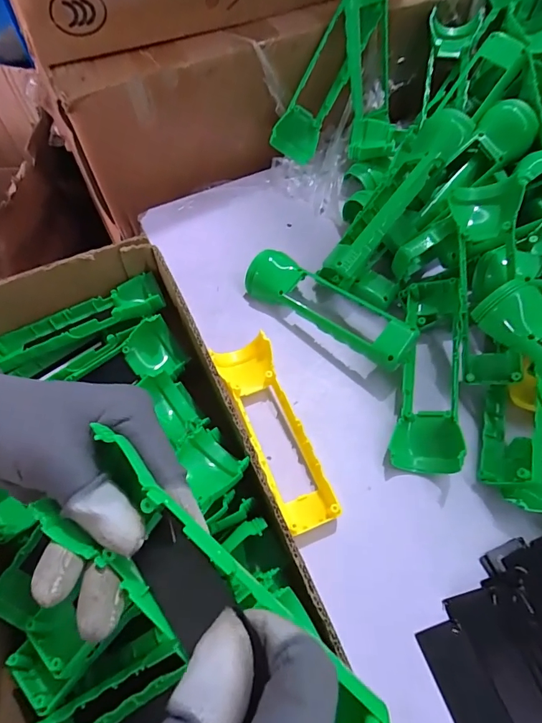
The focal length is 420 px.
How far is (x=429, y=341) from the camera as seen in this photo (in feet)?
1.241

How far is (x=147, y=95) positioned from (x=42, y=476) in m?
0.402

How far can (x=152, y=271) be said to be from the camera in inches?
16.05

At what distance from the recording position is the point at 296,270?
0.395 meters

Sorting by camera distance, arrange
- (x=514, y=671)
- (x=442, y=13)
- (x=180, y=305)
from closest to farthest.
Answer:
(x=514, y=671)
(x=180, y=305)
(x=442, y=13)

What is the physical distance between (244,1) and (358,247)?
291 mm

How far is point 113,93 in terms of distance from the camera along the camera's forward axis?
1.349 feet

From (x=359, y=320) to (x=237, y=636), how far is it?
309 mm

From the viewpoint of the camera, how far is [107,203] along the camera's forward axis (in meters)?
0.501

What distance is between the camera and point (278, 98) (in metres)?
0.463

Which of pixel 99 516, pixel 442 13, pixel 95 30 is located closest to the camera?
pixel 99 516

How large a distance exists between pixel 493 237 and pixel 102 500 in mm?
347

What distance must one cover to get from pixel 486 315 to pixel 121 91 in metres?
0.391

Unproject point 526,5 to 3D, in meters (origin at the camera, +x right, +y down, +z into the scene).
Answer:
(0.250, -0.347, 0.429)

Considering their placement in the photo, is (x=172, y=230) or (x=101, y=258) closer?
(x=101, y=258)

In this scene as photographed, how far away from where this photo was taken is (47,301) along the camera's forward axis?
390 millimetres

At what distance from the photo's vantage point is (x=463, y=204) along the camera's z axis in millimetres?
357

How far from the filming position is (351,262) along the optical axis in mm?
367

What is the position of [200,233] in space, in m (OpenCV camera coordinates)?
(-0.078, -0.142, 0.473)

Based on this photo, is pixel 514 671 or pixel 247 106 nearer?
pixel 514 671

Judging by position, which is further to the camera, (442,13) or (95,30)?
(442,13)

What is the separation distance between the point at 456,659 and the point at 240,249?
0.398 m

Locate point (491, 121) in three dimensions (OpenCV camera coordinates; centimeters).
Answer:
(19.4, -21.1, 38.3)
